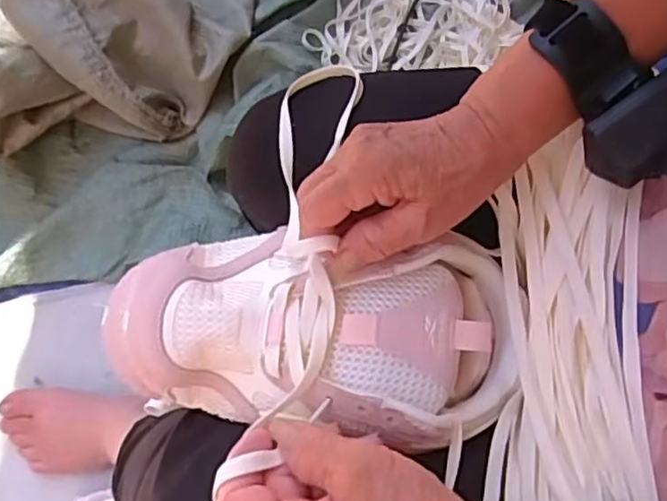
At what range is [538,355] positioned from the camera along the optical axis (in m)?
0.351

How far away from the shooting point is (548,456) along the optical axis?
0.340 m

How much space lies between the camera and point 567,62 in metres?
0.298

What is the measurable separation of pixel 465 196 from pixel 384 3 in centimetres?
58.5

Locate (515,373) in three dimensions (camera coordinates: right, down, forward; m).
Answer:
(0.101, 0.064, 0.365)

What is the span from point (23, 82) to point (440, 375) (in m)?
0.602

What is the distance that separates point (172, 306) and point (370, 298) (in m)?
0.103

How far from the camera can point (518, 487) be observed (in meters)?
0.356

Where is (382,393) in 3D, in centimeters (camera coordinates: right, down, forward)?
(2.8, 7.0, 35.2)

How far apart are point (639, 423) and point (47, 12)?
2.332 feet

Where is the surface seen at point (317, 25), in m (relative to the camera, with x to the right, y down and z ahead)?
(-0.019, -0.292, 0.806)

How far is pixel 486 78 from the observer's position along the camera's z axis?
0.324 metres

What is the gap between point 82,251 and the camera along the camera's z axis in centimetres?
81.0

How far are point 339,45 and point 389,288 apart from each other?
534 millimetres

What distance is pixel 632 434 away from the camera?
1.007ft

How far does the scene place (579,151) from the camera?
345 millimetres

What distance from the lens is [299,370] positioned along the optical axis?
1.156ft
